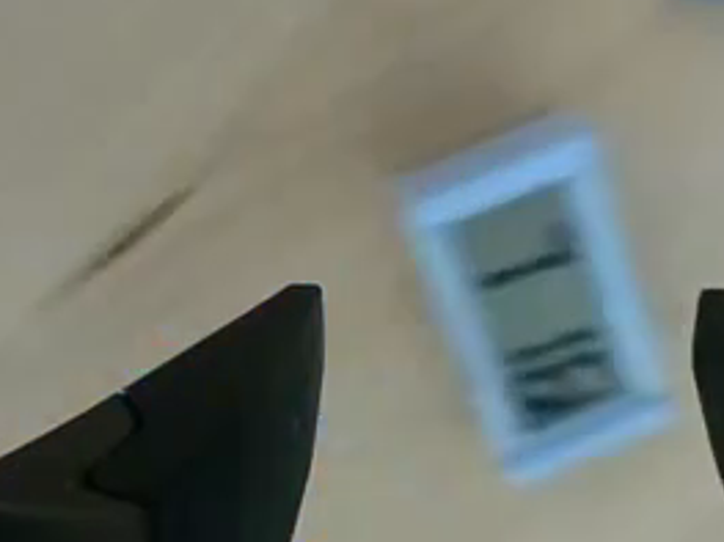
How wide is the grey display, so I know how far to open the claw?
0.021 meters
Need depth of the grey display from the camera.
0.159 meters
